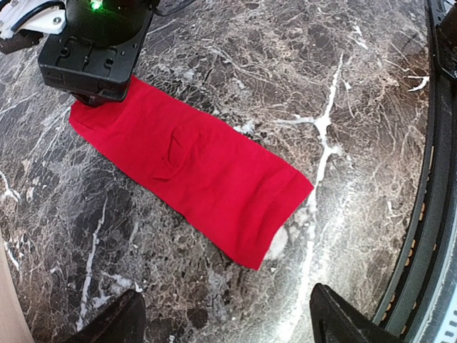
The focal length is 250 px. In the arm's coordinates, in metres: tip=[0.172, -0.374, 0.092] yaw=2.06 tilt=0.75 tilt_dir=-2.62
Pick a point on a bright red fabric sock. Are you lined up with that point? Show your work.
Bright red fabric sock: at (233, 189)
Spot straight below the gripper: (230, 280)
Error right in the image ≈ 0.004 m
Error up in the image ≈ 0.067 m
Image right, in the arm's axes = (cos(yaw), sin(yaw)) = (cos(2.06), sin(2.06)) = (-0.470, 0.883)
Image up, in the arm's axes = (-sin(yaw), cos(yaw)) = (-0.883, -0.470)
Move = error right · image right + error up · image up = 0.004 · (-0.470, 0.883) + 0.067 · (-0.883, -0.470) = (-0.061, -0.028) m
Goal = tip + move = (0.172, -0.374) + (-0.061, -0.028) = (0.111, -0.402) m
Distance to move = √((-0.061)² + (-0.028)²) = 0.067 m
Lined up (within 0.02 m)? 0.067 ≥ 0.02, so no
